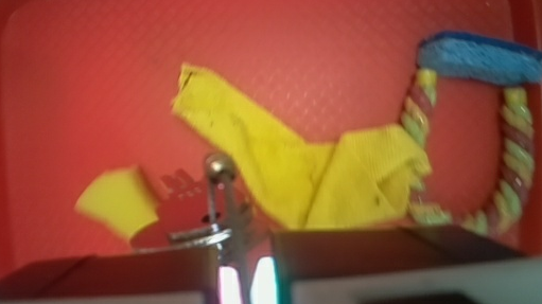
Query: For my lab report, what is the width of the yellow sponge @ (117, 200) in centimeters? Tell me briefly.
Result: Around 3.9 centimeters across.
Query: Distance between the yellow cloth @ (287, 164) and the red tray @ (66, 52) please
Use centimeters. Tell me briefly.
Result: Around 18.3 centimeters, point to point.
Query: From where this photo was taken, how far away is the yellow cloth @ (287, 164) in centimeters? Tell me briefly.
Result: About 22.3 centimeters.
Query: The yellow sponge @ (117, 200) or the red tray @ (66, 52), which one's closer? Tell me briefly.
Result: Going with the yellow sponge.
